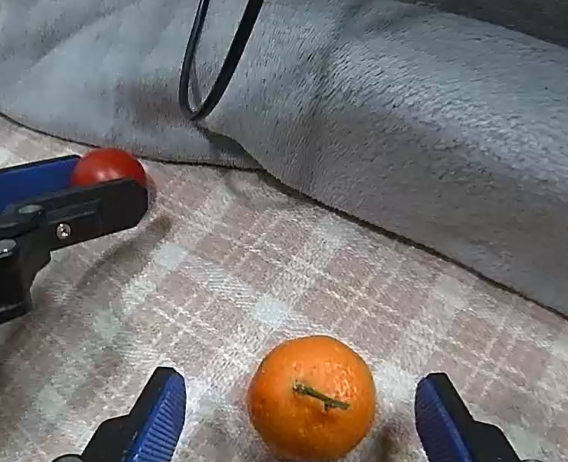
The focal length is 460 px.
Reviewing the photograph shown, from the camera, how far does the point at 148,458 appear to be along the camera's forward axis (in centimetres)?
8.4

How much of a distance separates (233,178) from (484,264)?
105 mm

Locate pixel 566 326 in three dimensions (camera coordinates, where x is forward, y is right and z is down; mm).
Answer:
(137, 100, 32)

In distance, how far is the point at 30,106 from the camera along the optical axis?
22.4 cm

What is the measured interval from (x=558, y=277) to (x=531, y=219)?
2.4cm

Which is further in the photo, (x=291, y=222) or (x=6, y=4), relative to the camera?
(x=6, y=4)

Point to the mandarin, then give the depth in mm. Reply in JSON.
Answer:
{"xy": [311, 407], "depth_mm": 109}

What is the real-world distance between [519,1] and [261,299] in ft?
0.446

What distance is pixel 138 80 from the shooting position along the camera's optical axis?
0.183m

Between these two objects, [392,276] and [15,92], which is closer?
[392,276]

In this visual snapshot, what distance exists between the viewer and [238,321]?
0.157 m

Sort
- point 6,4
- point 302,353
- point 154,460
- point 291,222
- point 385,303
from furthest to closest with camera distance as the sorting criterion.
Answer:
point 6,4 → point 291,222 → point 385,303 → point 302,353 → point 154,460

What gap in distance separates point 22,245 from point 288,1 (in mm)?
117

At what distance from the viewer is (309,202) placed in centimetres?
18.0

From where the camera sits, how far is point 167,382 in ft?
0.352

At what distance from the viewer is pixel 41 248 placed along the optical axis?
4.93 inches

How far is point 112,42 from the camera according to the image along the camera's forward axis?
19.2cm

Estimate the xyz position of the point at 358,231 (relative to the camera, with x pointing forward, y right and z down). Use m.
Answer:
(0.170, 0.028, 0.000)
